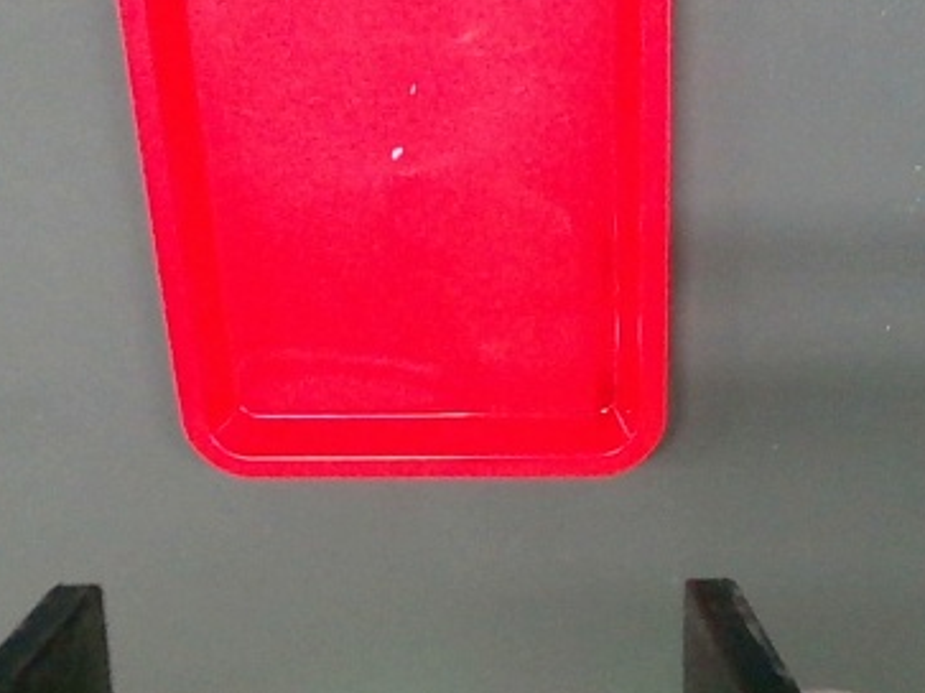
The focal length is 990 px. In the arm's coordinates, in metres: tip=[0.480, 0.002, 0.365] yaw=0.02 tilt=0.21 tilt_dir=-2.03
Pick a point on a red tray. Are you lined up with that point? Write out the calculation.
Red tray: at (398, 26)
Where the gripper would land: (510, 199)
Error right in the picture ≈ -0.055 m
Error up in the picture ≈ 0.090 m
Picture right, in the arm's axes = (cos(yaw), sin(yaw)) = (cos(0.02), sin(0.02)) = (1.000, 0.020)
Picture up, in the arm's axes = (-sin(yaw), cos(yaw)) = (-0.020, 1.000)
Move = error right × picture right + error up × picture up = -0.055 × (1.000, 0.020) + 0.090 × (-0.020, 1.000) = (-0.057, 0.089) m
Target = tip + move = (0.480, 0.002) + (-0.057, 0.089) = (0.423, 0.091) m
Length of the move = √((-0.057)² + 0.089²) = 0.106 m
Lined up (within 0.02 m)? 0.106 ≥ 0.02, so no
